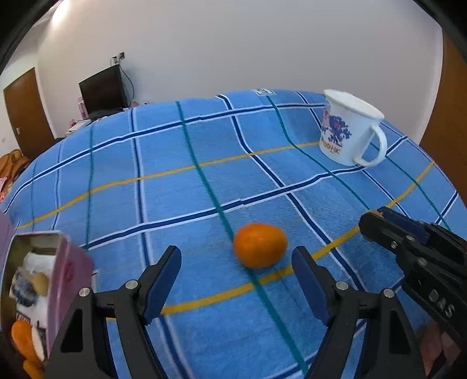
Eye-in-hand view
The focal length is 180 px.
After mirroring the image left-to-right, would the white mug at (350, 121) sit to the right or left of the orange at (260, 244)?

Left.

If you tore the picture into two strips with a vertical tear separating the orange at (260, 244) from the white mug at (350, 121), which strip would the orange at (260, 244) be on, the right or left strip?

Left.

